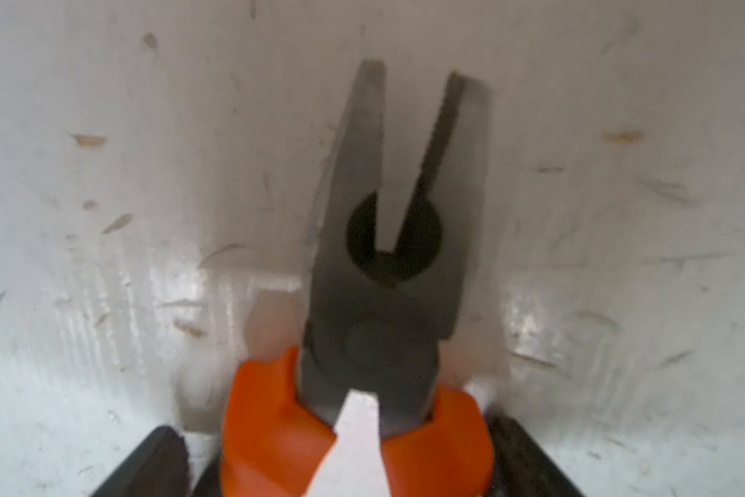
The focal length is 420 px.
distance from fingertips to the pliers seen at [428, 413] (cm):
3.0
